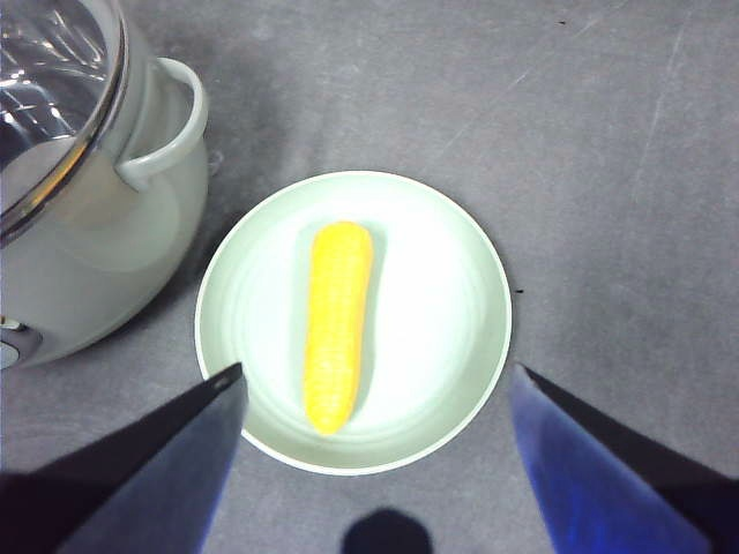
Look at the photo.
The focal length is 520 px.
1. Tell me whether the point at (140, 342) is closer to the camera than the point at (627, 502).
No.
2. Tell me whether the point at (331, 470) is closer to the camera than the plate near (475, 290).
Yes.
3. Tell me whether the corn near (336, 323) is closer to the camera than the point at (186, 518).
No.
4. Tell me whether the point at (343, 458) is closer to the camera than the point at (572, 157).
Yes.
